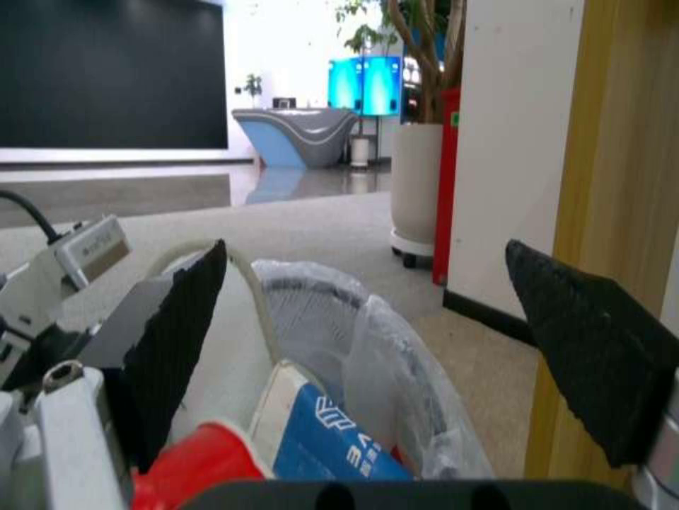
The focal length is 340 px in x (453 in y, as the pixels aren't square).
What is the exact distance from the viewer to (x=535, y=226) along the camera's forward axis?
901mm

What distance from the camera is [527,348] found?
0.901m

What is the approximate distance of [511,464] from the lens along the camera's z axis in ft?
1.922

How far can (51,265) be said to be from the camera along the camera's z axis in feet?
0.704

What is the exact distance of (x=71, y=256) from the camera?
0.730ft

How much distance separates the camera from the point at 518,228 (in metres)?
0.934

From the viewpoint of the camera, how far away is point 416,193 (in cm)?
141.2

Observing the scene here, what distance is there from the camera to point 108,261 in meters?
0.248

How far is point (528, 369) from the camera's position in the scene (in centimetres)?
82.4
